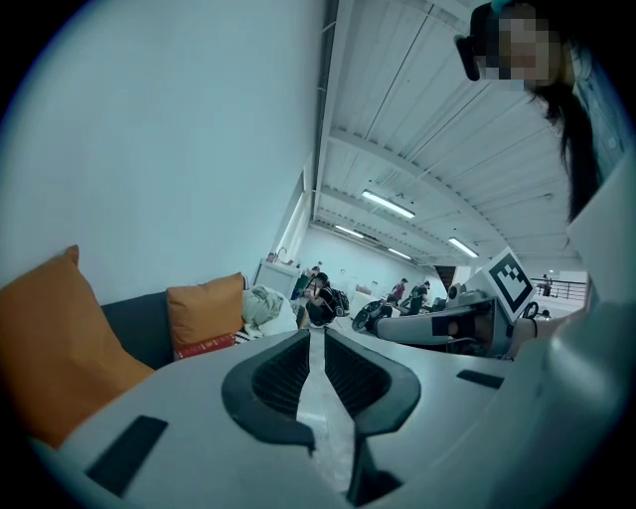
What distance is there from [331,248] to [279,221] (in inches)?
109.97

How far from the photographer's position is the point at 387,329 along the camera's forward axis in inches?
5.57

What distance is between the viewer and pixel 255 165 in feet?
2.819

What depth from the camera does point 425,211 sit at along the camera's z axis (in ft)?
9.180

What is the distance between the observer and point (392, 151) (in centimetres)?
183.4

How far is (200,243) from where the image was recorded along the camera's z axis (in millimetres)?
621

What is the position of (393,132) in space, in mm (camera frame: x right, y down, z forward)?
(964, -1620, 1531)

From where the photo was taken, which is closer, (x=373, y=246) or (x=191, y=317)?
(x=191, y=317)

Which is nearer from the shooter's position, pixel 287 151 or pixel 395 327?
pixel 395 327

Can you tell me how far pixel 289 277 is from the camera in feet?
5.674

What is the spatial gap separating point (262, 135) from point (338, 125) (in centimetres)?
160.6

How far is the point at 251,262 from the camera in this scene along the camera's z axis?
1424mm

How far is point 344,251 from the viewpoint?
4.543 meters

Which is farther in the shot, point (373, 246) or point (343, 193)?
point (373, 246)

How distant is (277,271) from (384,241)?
12.265 feet

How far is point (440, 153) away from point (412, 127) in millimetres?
532

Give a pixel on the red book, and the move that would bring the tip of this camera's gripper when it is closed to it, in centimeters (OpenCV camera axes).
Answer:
(204, 346), offset (-43.8, 28.6, 31.9)

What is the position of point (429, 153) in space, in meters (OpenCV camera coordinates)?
(1.506, -1.400, 1.545)
